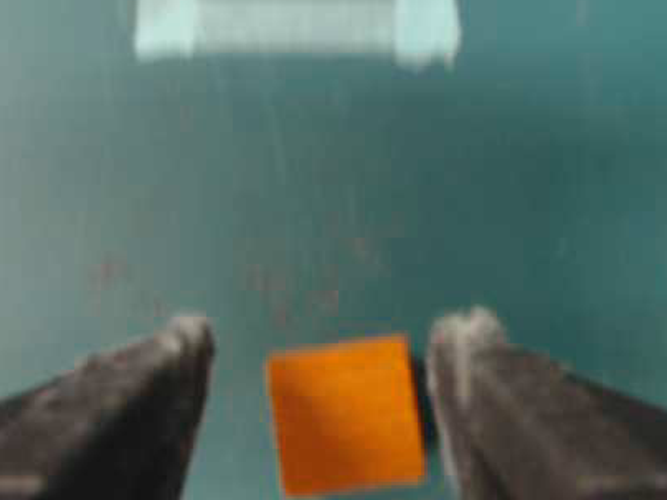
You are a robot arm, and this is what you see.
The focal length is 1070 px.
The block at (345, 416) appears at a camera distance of 19 cm.
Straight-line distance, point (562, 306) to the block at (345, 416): 5 cm.
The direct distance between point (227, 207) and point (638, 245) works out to 8 cm.
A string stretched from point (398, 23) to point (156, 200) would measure 6 cm.
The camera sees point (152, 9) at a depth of 22 cm.
